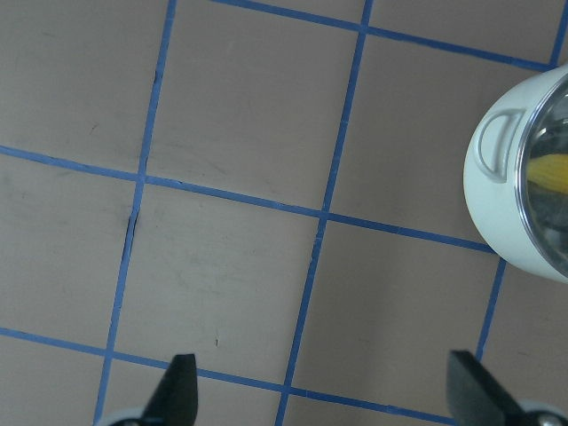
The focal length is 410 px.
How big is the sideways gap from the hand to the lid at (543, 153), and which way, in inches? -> From here, 10.8 inches to the right.
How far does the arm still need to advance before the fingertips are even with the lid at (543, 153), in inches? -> Something like 12.2 inches.
